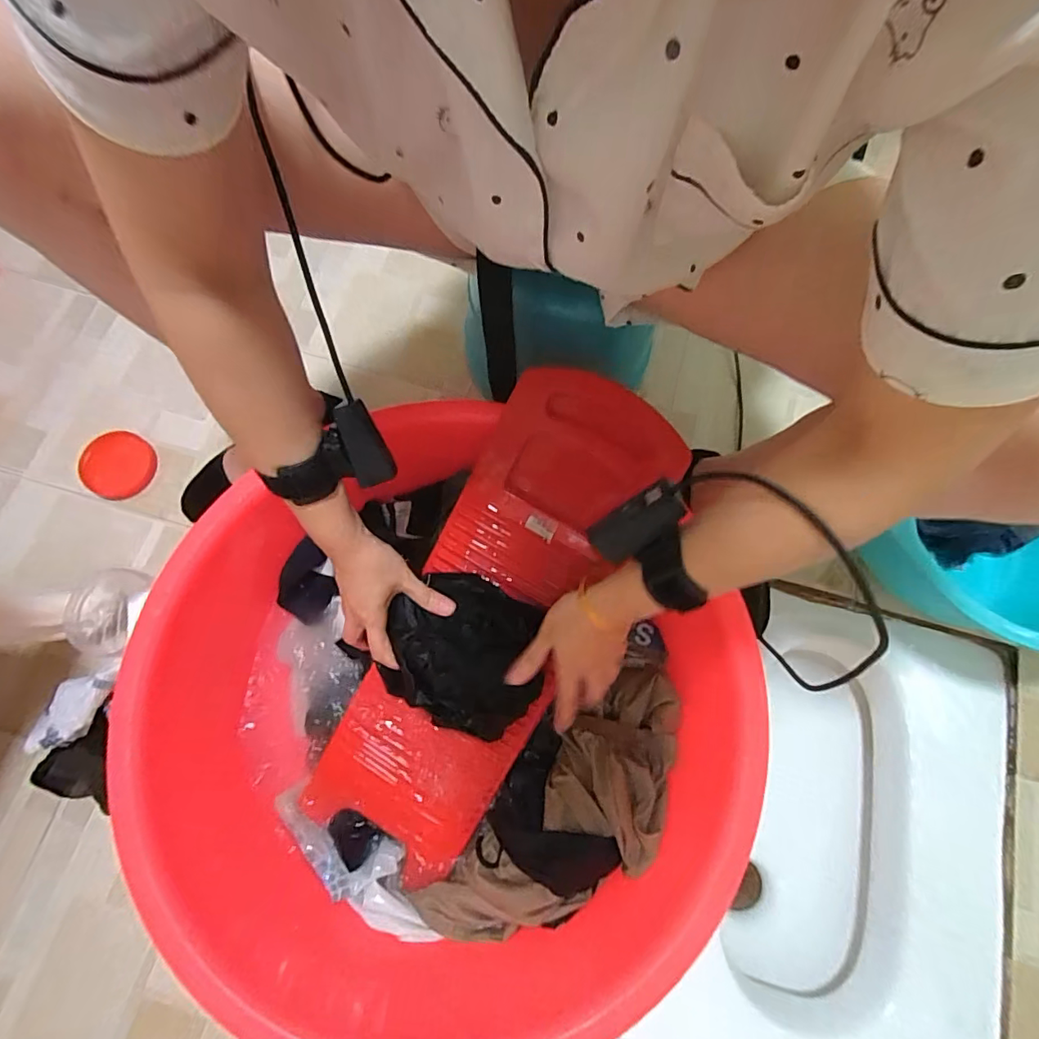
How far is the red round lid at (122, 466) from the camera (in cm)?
71.0
